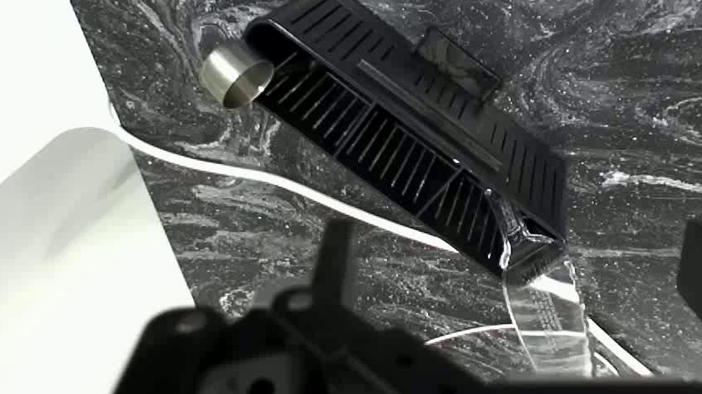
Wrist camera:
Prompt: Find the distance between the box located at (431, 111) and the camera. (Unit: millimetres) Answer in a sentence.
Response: Seen from the camera, the box located at (431, 111) lies at a depth of 416 millimetres.

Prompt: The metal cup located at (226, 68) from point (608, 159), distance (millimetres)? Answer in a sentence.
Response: The distance from the metal cup located at (226, 68) to point (608, 159) is 309 millimetres.

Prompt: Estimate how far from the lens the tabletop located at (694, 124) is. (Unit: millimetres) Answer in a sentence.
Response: The tabletop located at (694, 124) has a depth from the camera of 447 millimetres.

